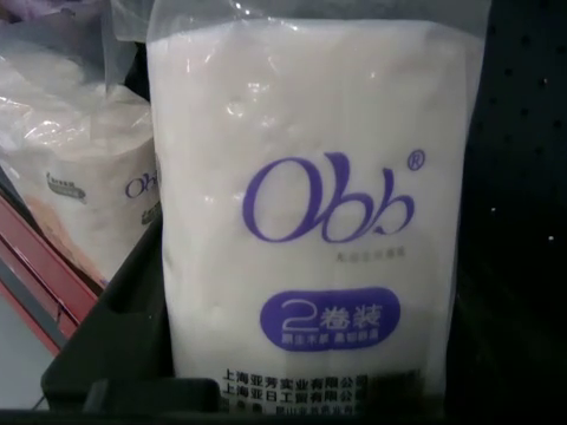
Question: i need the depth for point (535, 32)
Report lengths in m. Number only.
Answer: 0.310

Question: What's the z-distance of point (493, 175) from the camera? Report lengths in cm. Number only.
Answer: 37.5

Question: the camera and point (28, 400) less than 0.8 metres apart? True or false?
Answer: False.

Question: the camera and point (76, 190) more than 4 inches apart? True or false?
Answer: True.

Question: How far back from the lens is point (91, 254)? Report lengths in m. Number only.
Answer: 0.274

